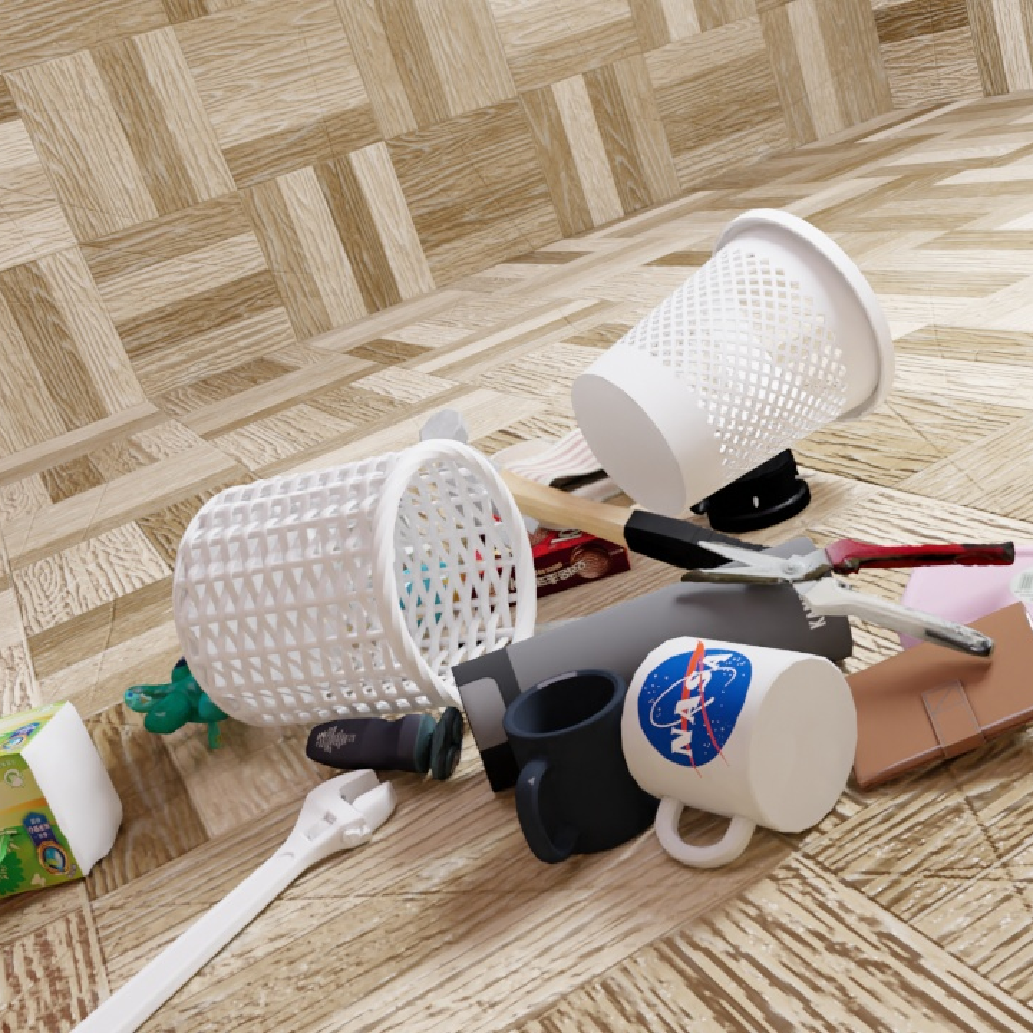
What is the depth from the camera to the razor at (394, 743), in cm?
87.5
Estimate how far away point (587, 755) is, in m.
0.693
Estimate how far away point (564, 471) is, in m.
1.164
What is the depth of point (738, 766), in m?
0.656
